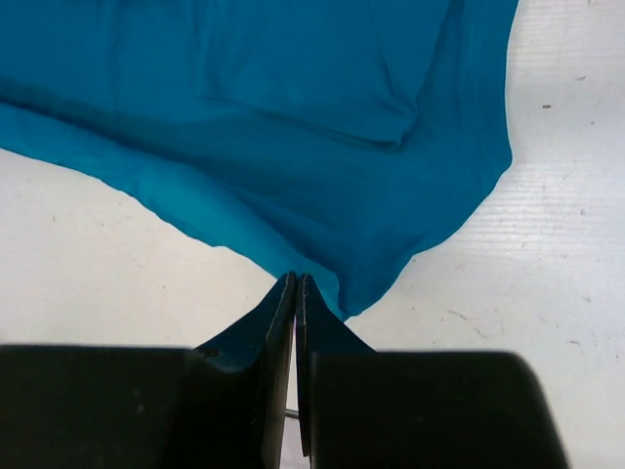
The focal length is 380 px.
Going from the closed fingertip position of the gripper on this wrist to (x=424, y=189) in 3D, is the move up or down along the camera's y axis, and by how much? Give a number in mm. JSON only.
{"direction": "up", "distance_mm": 53}

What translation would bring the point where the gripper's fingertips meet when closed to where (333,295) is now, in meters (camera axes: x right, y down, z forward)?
(0.023, 0.027, 0.154)

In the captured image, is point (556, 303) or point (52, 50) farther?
point (52, 50)

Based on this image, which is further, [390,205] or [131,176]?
[131,176]

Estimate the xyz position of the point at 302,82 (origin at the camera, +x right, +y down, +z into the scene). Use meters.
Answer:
(-0.008, -0.112, 0.271)

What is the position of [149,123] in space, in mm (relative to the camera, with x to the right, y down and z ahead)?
(-138, -99, 323)

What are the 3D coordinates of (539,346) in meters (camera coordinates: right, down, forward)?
(0.176, 0.082, 0.294)

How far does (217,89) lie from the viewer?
0.960 feet

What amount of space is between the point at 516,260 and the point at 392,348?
128mm

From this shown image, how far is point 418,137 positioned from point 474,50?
0.06 m

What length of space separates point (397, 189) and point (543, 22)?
12.8cm

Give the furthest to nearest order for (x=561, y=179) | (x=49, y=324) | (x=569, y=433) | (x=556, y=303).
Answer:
(x=49, y=324), (x=569, y=433), (x=556, y=303), (x=561, y=179)

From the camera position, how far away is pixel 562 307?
277 millimetres

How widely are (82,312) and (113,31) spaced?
32.0 cm

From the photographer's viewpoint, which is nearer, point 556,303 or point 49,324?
point 556,303

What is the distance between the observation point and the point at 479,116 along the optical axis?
245 mm

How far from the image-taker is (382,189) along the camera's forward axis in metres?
0.28

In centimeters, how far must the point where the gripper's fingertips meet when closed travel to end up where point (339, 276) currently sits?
15.9

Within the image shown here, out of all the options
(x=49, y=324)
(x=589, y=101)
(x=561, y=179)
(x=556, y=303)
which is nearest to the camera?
(x=589, y=101)

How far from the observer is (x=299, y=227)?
1.009 ft

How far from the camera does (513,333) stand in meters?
0.30

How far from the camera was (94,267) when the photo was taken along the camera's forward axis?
0.42 meters

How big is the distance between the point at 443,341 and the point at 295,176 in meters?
0.18

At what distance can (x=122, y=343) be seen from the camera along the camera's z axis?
1.491 feet

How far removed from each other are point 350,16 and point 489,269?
7.96 inches

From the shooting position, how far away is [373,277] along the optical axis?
30.3cm

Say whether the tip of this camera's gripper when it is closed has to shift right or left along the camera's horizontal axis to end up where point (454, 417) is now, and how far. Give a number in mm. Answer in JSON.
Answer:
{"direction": "right", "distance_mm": 18}
